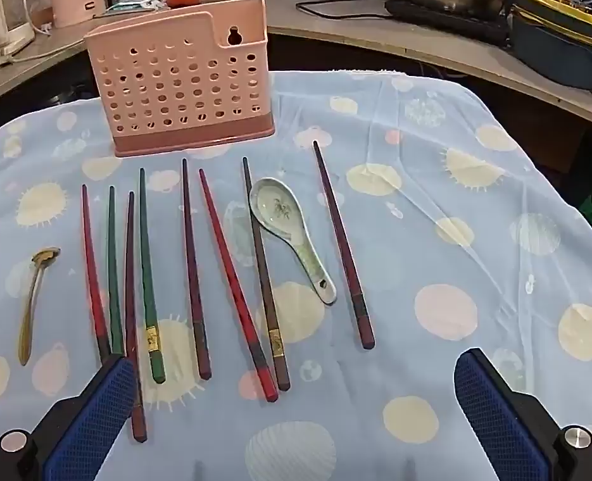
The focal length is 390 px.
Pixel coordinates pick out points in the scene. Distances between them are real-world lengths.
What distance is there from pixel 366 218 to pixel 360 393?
15.3 centimetres

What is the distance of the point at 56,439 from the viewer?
0.064 m

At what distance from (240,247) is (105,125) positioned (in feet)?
0.978

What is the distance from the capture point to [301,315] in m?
0.257

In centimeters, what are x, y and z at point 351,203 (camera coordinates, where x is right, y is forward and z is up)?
(4.8, 33.5, 3.2)

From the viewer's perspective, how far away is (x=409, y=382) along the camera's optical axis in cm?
21.8

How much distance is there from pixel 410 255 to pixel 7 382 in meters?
0.317

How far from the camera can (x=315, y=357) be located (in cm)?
23.5

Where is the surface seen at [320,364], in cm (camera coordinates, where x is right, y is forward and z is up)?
(1.5, 23.1, -7.6)

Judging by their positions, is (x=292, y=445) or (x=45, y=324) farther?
(x=45, y=324)

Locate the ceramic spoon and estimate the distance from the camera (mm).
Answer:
[289,227], 315 mm

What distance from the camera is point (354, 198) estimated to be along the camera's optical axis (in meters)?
0.340

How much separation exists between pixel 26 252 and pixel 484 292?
38.8 centimetres

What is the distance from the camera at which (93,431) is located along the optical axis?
7.8 centimetres

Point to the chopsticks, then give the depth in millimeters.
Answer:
(192, 268), 285 millimeters

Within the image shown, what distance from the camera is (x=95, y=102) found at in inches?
18.28

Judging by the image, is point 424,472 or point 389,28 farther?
point 389,28

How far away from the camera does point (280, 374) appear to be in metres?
0.223

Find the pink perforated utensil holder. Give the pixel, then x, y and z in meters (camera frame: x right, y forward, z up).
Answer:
[180,88], at (-0.116, 0.365, 0.153)

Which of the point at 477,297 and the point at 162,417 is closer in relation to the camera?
the point at 162,417
